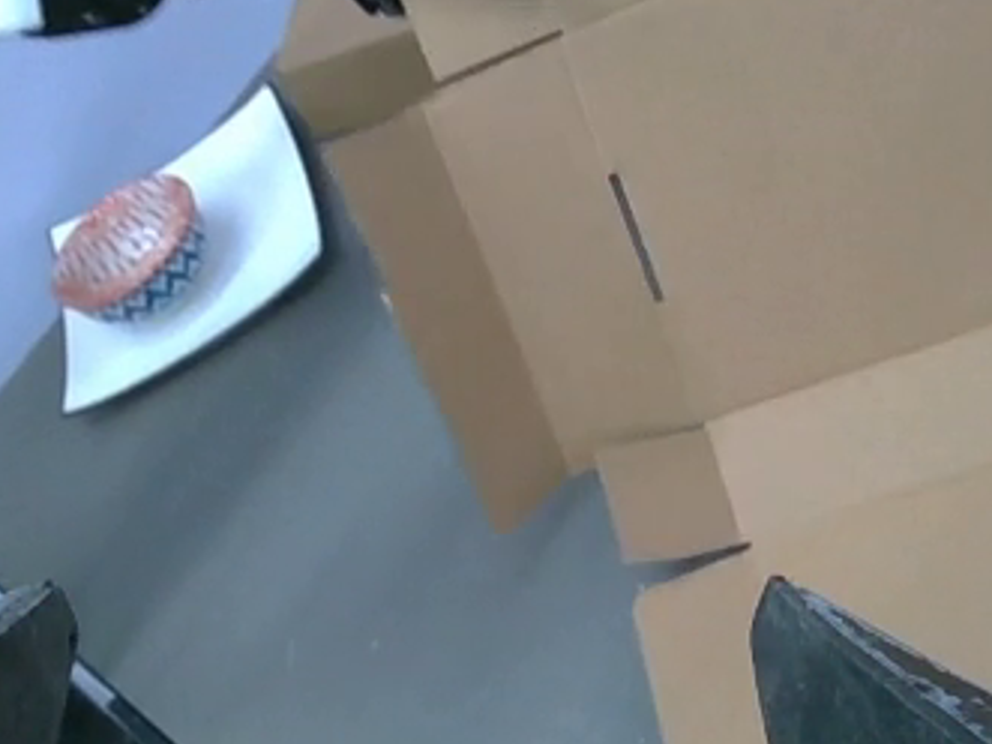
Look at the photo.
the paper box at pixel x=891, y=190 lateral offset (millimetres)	198 right
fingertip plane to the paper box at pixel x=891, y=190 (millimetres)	327
